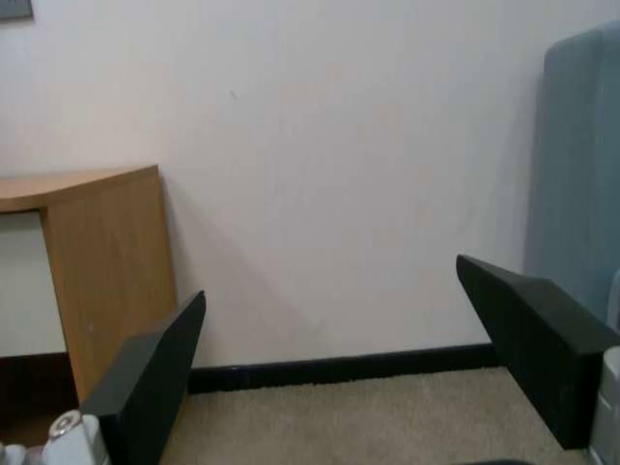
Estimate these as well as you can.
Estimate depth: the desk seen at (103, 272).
482 millimeters.
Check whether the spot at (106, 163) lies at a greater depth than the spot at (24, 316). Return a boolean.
True
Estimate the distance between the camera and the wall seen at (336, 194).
708 millimeters.
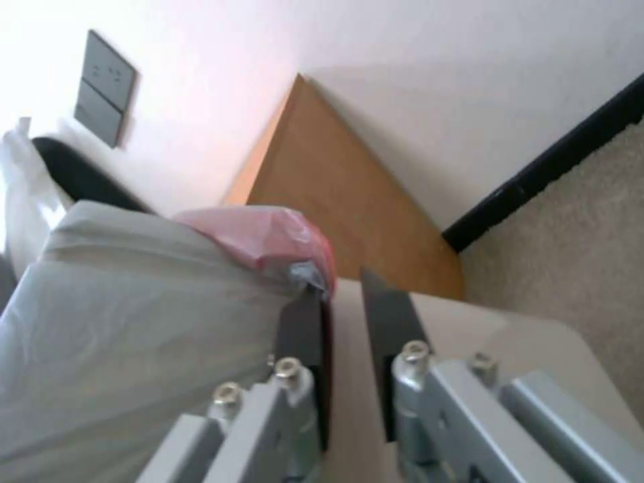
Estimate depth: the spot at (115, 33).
582 millimeters.
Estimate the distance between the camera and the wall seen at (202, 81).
601 millimeters.
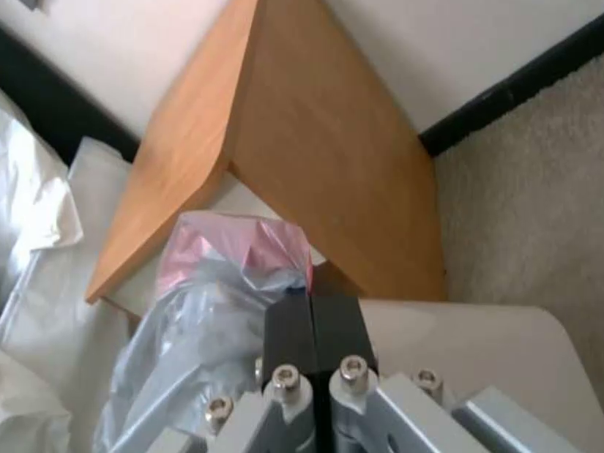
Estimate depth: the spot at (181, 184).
368 millimeters.
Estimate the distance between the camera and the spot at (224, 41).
468 millimeters.
